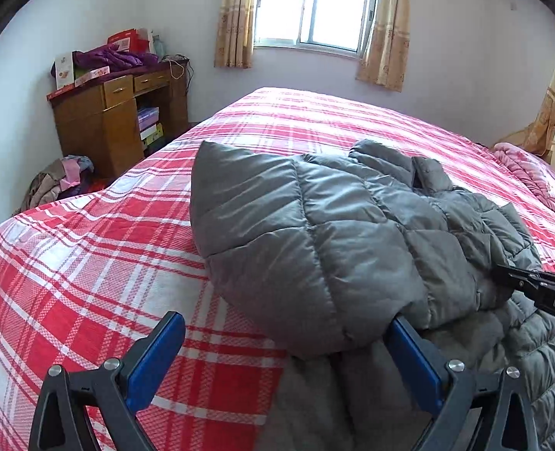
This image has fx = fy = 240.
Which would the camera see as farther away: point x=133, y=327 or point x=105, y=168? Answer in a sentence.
I think point x=105, y=168.
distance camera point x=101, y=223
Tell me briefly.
Around 22.6 cm.
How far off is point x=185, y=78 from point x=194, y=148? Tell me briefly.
Just about 187.9 cm.
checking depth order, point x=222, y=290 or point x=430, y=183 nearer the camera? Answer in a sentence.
Point x=222, y=290 is nearer.
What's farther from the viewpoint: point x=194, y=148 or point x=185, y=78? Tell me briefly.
Point x=185, y=78, by depth.
